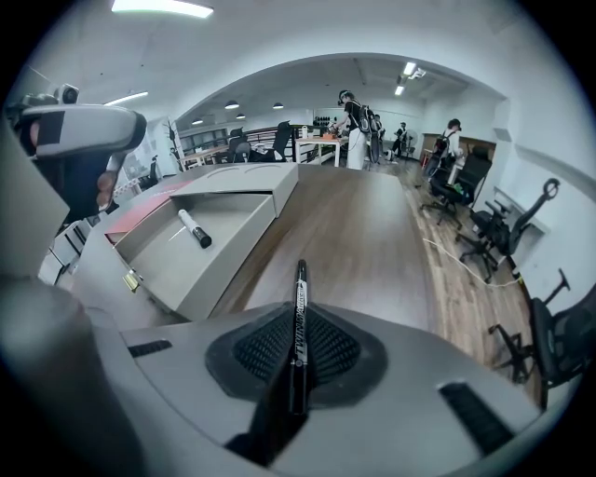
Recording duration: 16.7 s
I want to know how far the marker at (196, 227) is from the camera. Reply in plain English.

By my estimate, the marker at (196, 227) is 17.4 cm from the camera.

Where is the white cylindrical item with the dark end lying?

It is lying inside the open box on the table.

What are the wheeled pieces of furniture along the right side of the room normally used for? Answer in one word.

Sitting

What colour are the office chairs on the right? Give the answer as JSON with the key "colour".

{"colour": "black"}

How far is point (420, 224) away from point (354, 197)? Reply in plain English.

As the crow flies, point (420, 224) to point (354, 197) is 173.0 cm.

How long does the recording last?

16.7 seconds

